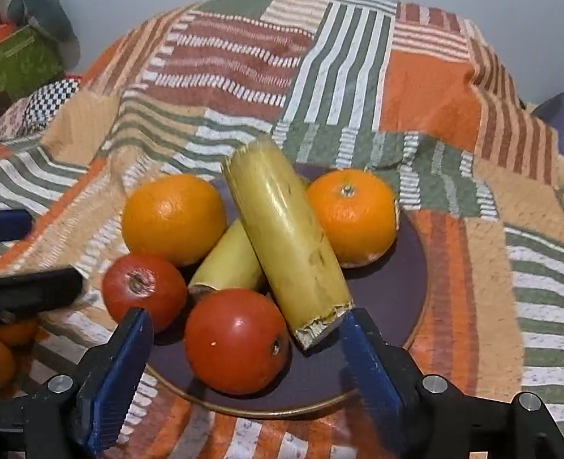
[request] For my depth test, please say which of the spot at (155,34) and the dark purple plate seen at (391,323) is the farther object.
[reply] The spot at (155,34)
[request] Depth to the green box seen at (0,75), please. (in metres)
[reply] 0.949 metres
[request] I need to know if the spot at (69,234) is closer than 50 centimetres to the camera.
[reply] Yep
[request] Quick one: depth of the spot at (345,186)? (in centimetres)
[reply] 20.3 centimetres
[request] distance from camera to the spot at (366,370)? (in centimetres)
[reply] 9.1 centimetres
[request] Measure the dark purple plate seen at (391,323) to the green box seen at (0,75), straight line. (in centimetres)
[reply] 154.4 centimetres
